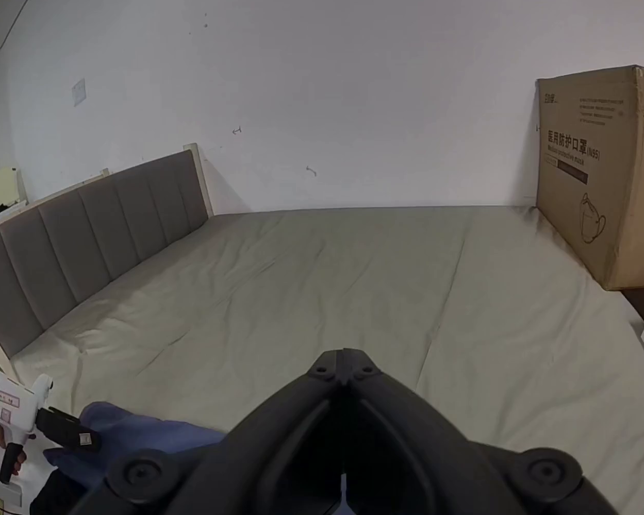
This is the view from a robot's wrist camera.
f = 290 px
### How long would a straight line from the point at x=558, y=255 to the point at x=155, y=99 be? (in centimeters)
Around 185cm

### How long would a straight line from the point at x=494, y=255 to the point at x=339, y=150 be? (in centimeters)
Around 72cm

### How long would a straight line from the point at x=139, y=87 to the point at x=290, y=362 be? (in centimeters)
Around 165cm

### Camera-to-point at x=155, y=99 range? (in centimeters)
Around 124cm

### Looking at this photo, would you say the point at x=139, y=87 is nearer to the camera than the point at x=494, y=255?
Nope

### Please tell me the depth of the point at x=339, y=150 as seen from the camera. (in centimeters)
Around 111cm

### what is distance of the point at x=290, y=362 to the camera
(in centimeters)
Around 49cm

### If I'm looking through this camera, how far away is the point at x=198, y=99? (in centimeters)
Around 118cm

